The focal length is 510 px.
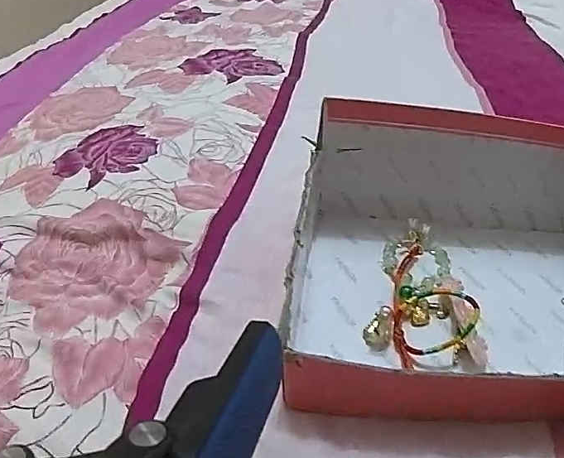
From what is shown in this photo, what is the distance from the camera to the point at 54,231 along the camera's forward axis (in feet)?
1.11

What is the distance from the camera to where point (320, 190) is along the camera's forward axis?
0.34 m

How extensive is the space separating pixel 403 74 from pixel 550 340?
0.39 metres

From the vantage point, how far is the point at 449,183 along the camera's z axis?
324 mm

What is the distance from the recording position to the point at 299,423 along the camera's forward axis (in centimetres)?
22.7

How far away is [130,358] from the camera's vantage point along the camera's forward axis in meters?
0.26

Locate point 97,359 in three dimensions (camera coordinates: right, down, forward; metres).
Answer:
(-0.104, 0.070, 0.260)

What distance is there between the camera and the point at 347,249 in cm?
32.3

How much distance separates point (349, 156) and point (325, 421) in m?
0.17

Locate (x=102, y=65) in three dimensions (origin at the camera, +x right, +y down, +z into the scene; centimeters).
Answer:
(-23.3, -19.3, 58.5)

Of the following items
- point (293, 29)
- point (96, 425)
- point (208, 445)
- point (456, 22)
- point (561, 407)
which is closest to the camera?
point (208, 445)

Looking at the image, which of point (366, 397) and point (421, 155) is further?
point (421, 155)

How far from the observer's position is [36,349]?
264mm

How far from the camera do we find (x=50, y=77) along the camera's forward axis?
0.57 m

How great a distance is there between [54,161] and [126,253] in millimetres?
144

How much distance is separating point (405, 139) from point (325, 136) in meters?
0.05

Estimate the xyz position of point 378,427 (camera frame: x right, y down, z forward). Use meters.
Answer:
(0.041, 0.093, 0.223)

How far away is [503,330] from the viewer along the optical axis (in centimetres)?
26.3

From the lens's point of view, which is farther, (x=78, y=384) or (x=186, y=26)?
(x=186, y=26)

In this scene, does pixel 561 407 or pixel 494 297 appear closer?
pixel 561 407

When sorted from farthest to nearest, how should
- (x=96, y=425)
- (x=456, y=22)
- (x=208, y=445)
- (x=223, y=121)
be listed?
(x=456, y=22) → (x=223, y=121) → (x=96, y=425) → (x=208, y=445)

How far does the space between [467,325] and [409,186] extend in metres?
0.11

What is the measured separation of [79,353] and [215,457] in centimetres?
21.2
